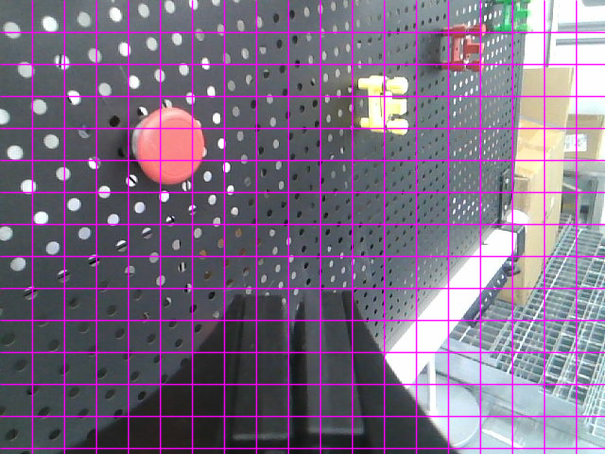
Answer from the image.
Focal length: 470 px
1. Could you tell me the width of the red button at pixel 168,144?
1.5 inches.
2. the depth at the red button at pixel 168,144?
9.2 inches.
